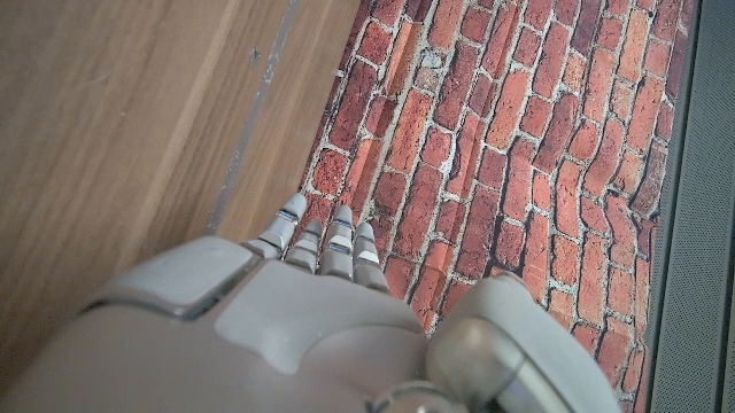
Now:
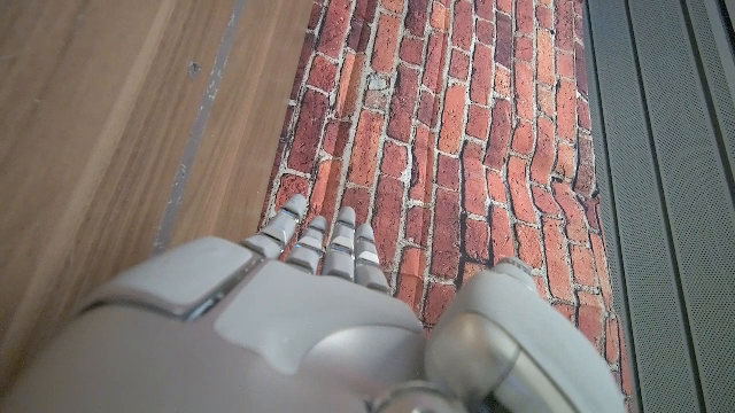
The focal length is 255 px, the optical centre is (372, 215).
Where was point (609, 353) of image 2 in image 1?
[627, 383]
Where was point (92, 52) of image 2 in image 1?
[169, 58]
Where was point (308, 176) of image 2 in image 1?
[347, 153]
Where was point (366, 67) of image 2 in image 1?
[422, 40]
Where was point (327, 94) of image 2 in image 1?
[377, 68]
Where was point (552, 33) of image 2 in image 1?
[651, 16]
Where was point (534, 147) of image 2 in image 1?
[595, 153]
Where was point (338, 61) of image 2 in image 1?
[392, 30]
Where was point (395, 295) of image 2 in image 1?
[415, 286]
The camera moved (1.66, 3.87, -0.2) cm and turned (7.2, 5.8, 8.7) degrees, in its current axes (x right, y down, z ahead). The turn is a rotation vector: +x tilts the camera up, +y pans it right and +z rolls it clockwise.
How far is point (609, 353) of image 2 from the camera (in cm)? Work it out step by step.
Same point in image 1: (627, 383)
Lens distortion: small, but non-square pixels can throw off triangulation
Estimated depth ≈ 56.5 cm
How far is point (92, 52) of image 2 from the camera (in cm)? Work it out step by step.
Same point in image 1: (169, 58)
Lens distortion: small, but non-square pixels can throw off triangulation
Estimated depth ≈ 14.2 cm
